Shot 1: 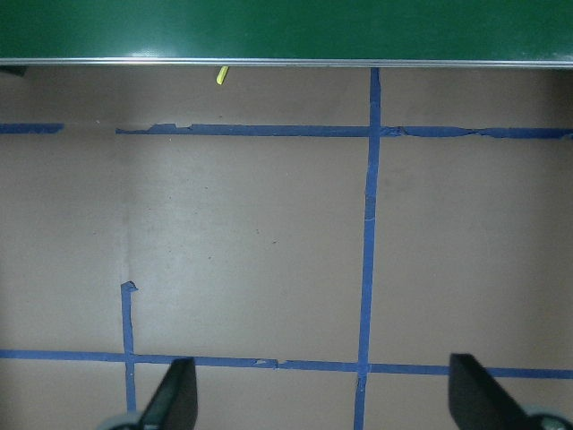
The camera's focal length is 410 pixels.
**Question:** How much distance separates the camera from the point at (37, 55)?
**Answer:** 329mm

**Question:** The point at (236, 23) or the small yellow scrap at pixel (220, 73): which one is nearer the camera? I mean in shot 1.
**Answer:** the point at (236, 23)

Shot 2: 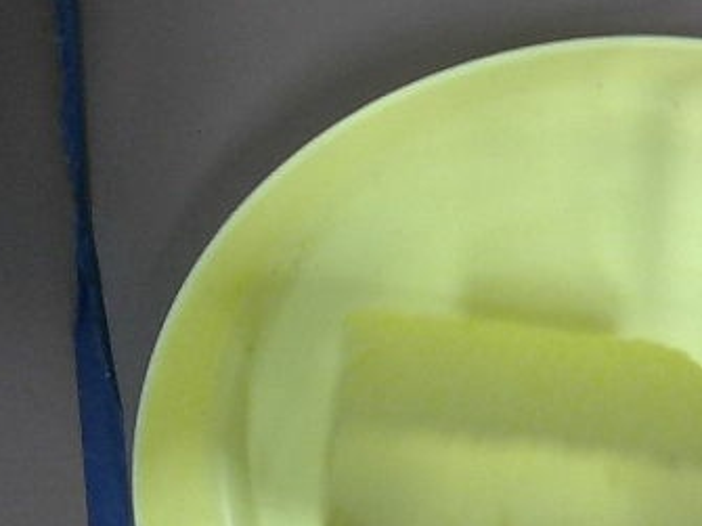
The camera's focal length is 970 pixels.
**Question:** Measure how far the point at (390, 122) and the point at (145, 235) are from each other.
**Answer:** 60mm

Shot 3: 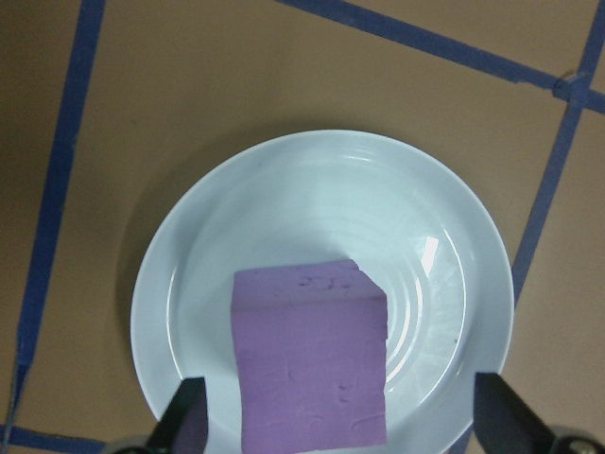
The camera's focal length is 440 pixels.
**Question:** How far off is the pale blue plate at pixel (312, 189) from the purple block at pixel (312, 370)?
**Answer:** 88mm

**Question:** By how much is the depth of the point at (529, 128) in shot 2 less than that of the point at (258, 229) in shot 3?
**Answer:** 35mm

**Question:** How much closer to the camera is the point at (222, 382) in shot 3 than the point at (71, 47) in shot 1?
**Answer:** 102mm

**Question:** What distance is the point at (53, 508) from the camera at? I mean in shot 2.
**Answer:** 229mm

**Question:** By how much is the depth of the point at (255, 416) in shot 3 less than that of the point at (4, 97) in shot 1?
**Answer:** 243mm

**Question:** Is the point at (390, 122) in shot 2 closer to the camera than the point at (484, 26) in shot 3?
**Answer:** yes

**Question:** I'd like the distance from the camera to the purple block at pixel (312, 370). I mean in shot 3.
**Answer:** 167mm

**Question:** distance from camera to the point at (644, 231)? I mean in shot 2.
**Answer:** 183mm

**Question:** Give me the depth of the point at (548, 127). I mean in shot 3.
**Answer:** 234mm

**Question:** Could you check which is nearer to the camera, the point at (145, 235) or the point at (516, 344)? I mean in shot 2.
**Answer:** the point at (516, 344)

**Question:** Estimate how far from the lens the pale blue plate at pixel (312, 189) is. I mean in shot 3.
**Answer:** 217mm

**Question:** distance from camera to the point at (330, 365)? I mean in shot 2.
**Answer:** 201mm

